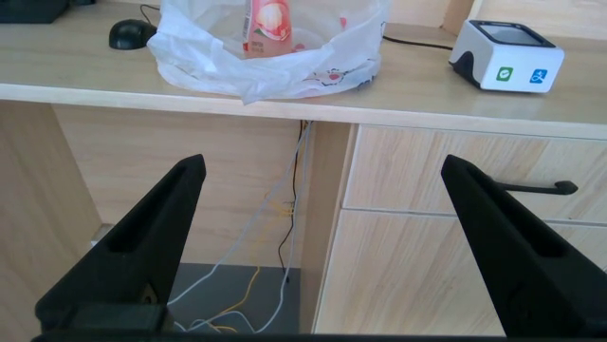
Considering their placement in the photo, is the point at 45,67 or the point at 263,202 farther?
the point at 263,202

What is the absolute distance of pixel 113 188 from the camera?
1.01 meters

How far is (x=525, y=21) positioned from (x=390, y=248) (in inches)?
26.58

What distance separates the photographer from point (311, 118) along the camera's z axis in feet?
1.16

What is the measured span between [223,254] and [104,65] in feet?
2.97

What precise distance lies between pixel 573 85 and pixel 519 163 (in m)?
0.18

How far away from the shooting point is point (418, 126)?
0.36m

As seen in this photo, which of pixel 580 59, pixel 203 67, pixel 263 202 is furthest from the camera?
pixel 263 202

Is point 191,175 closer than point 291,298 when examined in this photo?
Yes

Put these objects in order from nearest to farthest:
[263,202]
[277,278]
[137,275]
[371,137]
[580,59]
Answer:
[137,275], [371,137], [580,59], [263,202], [277,278]

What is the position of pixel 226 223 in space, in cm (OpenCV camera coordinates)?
(-26.2, 16.6, 108.7)

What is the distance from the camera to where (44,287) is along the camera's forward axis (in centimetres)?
88.8

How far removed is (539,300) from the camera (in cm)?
7.6

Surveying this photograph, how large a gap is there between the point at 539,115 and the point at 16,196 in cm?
107.9

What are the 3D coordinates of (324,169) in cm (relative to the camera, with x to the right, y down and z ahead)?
(4.4, -1.2, 57.8)

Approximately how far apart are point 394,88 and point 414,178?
0.12m

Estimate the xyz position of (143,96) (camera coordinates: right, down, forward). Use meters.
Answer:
(-0.174, -0.088, 0.341)

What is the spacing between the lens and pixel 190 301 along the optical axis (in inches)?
43.48

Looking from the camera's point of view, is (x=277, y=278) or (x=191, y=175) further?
(x=277, y=278)

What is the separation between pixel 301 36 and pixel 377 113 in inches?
9.43

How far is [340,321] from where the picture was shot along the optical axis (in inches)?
24.08

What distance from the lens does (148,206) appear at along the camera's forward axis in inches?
3.77

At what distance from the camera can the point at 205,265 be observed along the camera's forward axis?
119.2cm
